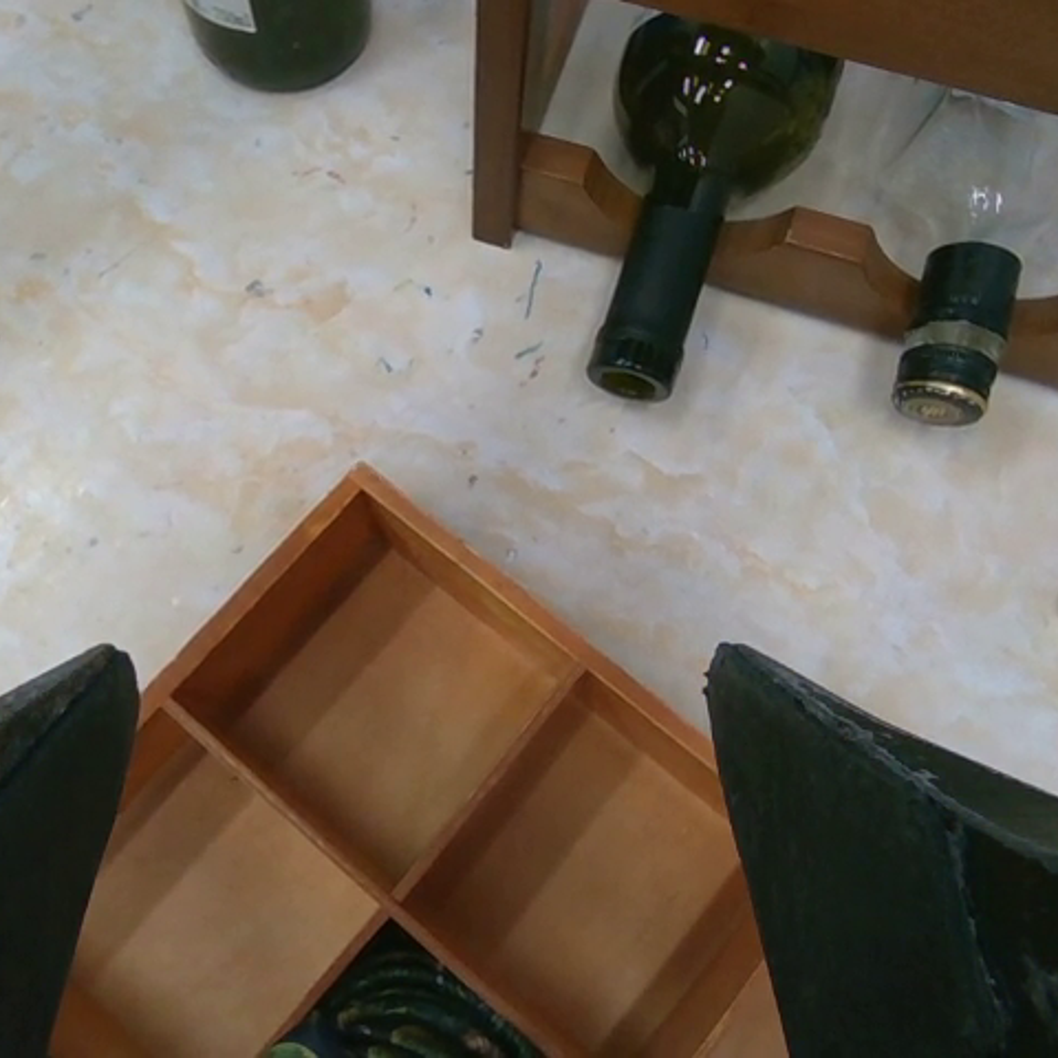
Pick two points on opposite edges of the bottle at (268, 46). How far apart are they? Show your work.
Physical size ≈ 6.4 cm
Edge pixels: (199, 46), (364, 46)
Size in pixels = 364 - 199 = 165 px
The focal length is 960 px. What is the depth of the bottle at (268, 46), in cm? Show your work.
Depth = focal length × physical size / size in pixels = 960 × 6.4 / 165 = 37.2 cm
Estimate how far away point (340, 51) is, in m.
0.370
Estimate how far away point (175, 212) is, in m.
0.365
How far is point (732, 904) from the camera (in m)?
0.289
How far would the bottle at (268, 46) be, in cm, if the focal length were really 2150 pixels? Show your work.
Depth = focal length × physical size / size in pixels = 2150 × 6.4 / 165 = 83.4 cm
